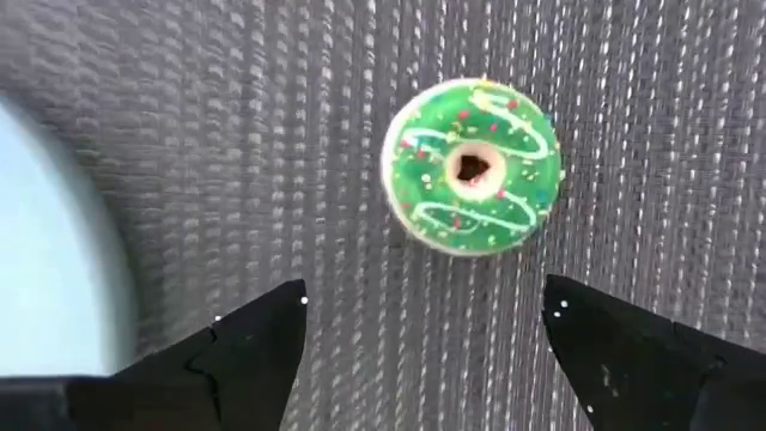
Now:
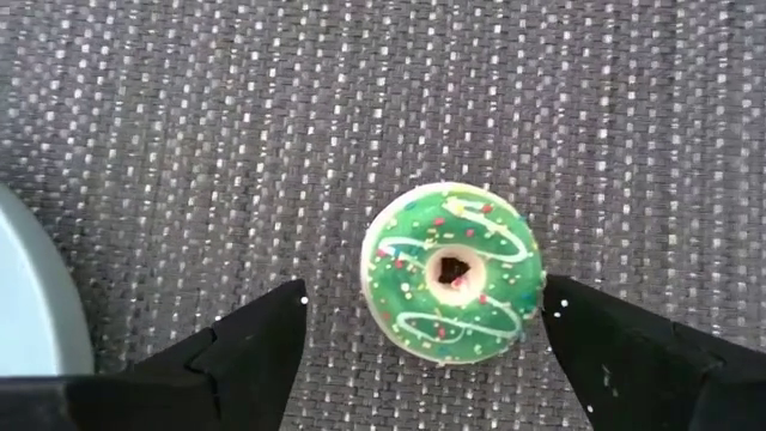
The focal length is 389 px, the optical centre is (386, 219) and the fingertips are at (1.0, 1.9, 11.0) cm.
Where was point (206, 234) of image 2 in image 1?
[209, 140]
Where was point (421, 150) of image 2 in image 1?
[419, 43]
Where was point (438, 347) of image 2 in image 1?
[454, 237]
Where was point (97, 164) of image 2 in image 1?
[96, 77]
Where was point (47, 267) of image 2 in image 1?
[70, 184]
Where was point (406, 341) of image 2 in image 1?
[423, 230]
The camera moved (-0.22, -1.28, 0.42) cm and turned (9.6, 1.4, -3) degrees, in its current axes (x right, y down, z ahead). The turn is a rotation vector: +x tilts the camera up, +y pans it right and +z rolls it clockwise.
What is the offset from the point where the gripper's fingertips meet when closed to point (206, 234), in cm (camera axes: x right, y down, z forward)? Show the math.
Same point in image 1: (209, 140)
Lens distortion: small
Without the rotation = (209, 140) rotated by (-9.6, -1.4, 3) degrees = (204, 196)
Disparity in y = 196 − 234 = -38 px
Pixels from centre = 196 − 219 = -23 px
Depth = (focal length × move down − pixels from centre × move ahead) / disparity = (389 × (-1.28) − (-23) × 0.42) / (-38) = (-497.92 − (-9.66)) / (-38) = -488.26 / (-38) = 12.8 cm
Right of the camera = (x − centre x) × depth / focal length = (206 − 386) × 12.8 / 389 = -5.9 cm
Down from the camera = (y − centre y) × depth / focal length = (234 − 219) × 12.8 / 389 = 0.5 cm
Offset = (right, down, depth) − fingertips = (-5.9, 0.5, 12.8) − (1.0, 1.9, 11.0) = (-6.9, -1.4, 1.8) cm
Would closing now pinch that exact spot? no
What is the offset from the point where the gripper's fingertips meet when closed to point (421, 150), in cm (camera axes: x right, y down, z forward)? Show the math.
Same point in image 1: (419, 43)
Lens distortion: small
Without the rotation = (419, 43) rotated by (-9.6, -1.4, 3) degrees = (415, 118)
Disparity in y = 118 − 150 = -32 px
Pixels from centre = 118 − 219 = -101 px
Depth = (focal length × move down − pixels from centre × move ahead) / disparity = (389 × (-1.28) − (-101) × 0.42) / (-32) = (-497.92 − (-42.42)) / (-32) = -455.5 / (-32) = 14.2 cm
Right of the camera = (x − centre x) × depth / focal length = (421 − 386) × 14.2 / 389 = 1.3 cm
Down from the camera = (y − centre y) × depth / focal length = (150 − 219) × 14.2 / 389 = -2.5 cm
Offset = (right, down, depth) − fingertips = (1.3, -2.5, 14.2) − (1.0, 1.9, 11.0) = (0.3, -4.4, 3.2) cm
Would closing now pinch that exact spot? no
